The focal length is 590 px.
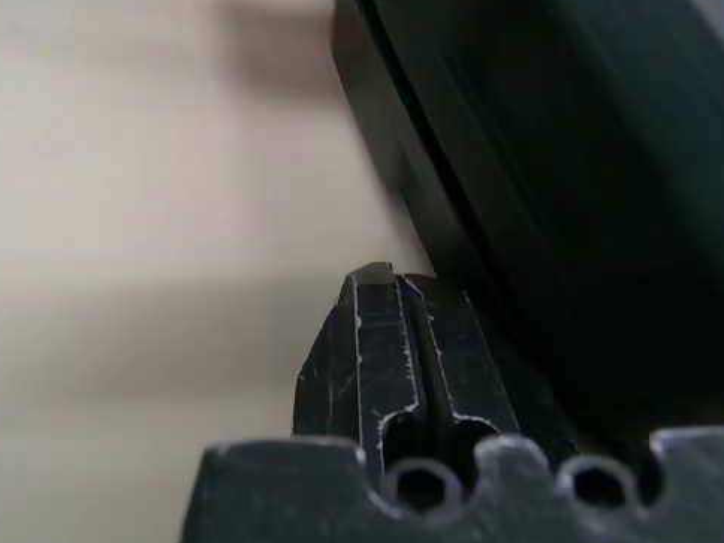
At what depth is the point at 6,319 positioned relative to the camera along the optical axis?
3.34 inches

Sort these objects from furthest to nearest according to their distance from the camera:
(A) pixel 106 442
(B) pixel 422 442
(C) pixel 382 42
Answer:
(C) pixel 382 42
(A) pixel 106 442
(B) pixel 422 442

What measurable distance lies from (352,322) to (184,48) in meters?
0.083

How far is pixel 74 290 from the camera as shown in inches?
3.64

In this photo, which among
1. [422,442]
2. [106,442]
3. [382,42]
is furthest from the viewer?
[382,42]

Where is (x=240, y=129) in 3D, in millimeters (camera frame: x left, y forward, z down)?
(24, 119, -29)

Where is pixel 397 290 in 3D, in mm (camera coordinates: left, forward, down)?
(-5, 80, 2)

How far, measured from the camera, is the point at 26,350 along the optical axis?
0.084 meters

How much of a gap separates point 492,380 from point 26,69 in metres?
0.102

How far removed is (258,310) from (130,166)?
0.037 m

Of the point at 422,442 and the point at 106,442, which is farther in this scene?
the point at 106,442

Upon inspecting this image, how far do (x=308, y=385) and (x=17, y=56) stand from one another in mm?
91

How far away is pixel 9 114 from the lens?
0.341 ft

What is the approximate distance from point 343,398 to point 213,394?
0.035 m

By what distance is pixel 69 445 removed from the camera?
79mm

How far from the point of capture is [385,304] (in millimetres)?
76

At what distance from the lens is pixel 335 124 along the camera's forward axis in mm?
124

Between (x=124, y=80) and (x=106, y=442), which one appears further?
(x=124, y=80)

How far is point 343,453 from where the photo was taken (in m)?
0.051

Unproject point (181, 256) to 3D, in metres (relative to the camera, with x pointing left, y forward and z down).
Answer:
(0.031, 0.101, -0.003)

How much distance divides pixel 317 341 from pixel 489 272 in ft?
0.082

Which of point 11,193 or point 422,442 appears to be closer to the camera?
point 422,442

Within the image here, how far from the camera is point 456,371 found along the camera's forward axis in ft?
0.210
